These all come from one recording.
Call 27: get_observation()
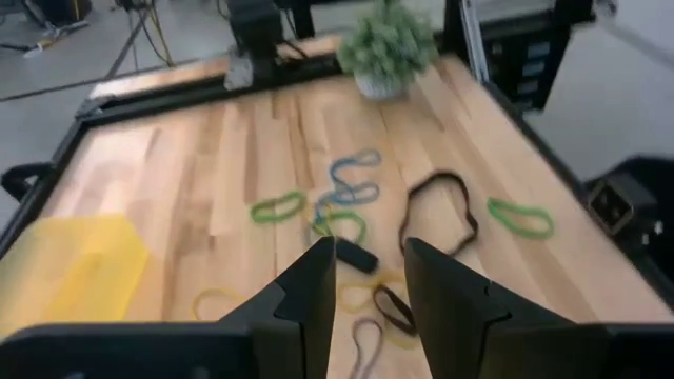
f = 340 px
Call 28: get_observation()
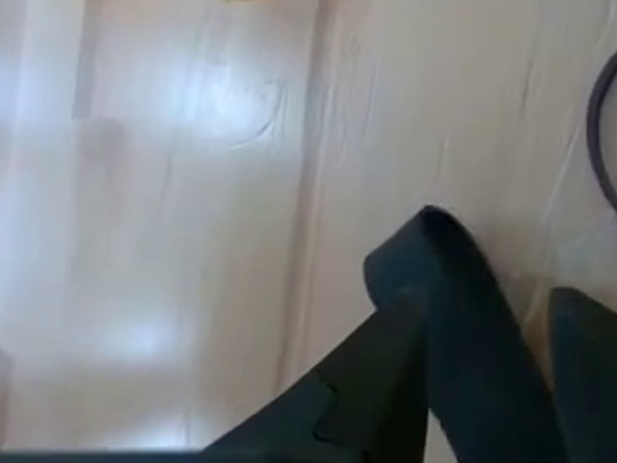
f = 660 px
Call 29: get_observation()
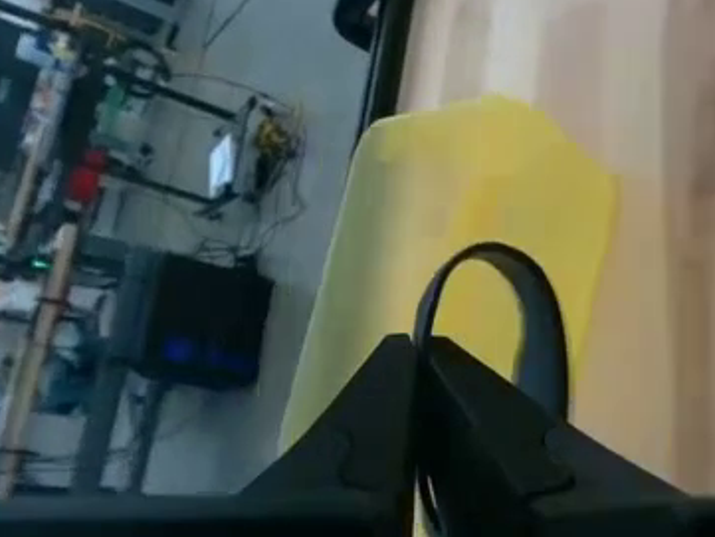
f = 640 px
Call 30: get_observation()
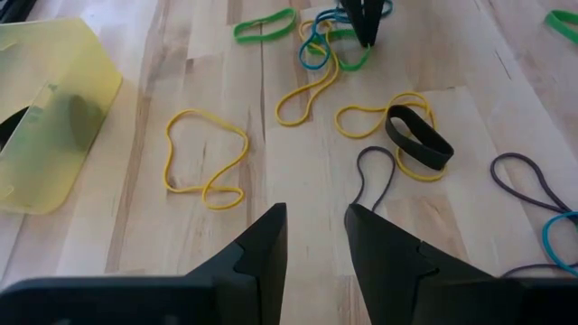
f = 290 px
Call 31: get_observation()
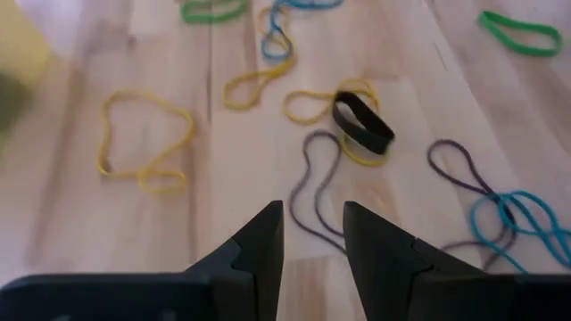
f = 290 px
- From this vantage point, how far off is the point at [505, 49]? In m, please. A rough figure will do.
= 0.26
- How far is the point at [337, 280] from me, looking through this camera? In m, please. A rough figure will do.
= 0.18
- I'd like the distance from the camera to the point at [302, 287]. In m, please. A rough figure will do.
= 0.18
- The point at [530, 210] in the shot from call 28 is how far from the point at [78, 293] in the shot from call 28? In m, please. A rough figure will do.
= 0.17
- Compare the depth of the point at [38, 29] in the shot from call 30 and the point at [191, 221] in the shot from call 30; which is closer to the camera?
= point at [191, 221] in the shot from call 30
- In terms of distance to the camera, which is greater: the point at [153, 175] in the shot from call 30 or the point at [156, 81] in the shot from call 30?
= point at [156, 81] in the shot from call 30
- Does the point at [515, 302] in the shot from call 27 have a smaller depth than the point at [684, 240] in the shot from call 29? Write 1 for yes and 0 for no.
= 1
